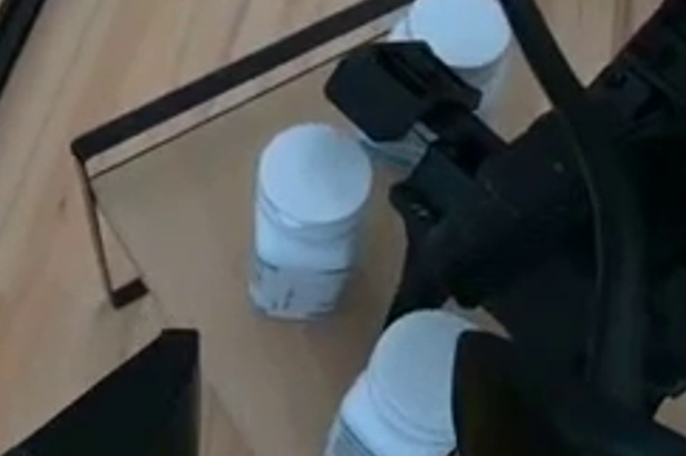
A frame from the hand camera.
If you subtract the horizontal image position of the white bottle near column 313, row 160 from that of the white cap near column 457, row 24, measured from the left edge, is the result positive?
1) yes
2) no
Answer: 1) yes
If this picture were rotated 180 degrees, would the white cap near column 457, row 24 end up to the left or right of the white bottle near column 313, row 160?
1) right
2) left
Answer: 2) left
Sliding a ruler held flat across the picture from its bottom edge upward, which of the white bottle near column 313, row 160 or the white cap near column 457, row 24 does the ruler reach first?
1) the white bottle
2) the white cap
Answer: 1) the white bottle
Suppose the picture is drawn on a screen starting at its bottom row. Which shows up first, the white bottle near column 313, row 160 or the white cap near column 457, row 24?
1) the white cap
2) the white bottle
Answer: 2) the white bottle
